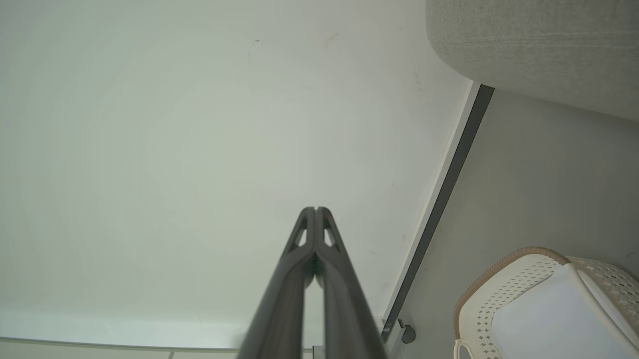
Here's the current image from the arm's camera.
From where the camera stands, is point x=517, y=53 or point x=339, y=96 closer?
The nearer one is point x=517, y=53.
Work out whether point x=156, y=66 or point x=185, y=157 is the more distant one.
Looks like point x=185, y=157.
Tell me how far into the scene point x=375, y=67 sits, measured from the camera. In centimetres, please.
56.6 centimeters or so.
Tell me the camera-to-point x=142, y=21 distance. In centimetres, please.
Point x=142, y=21 sits about 48.8 centimeters away.
